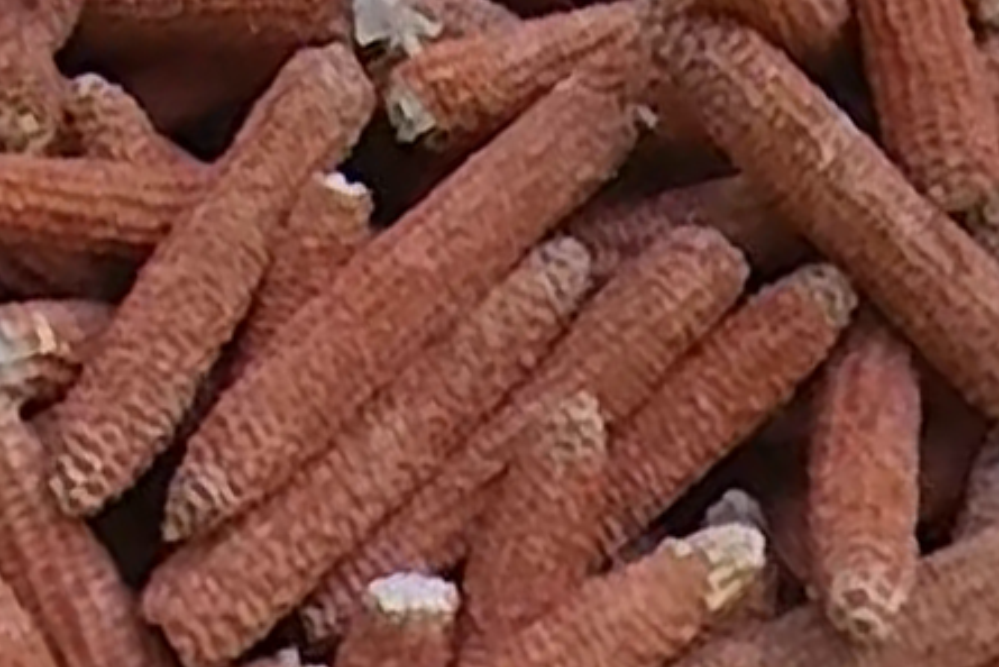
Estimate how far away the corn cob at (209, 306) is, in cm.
51.7
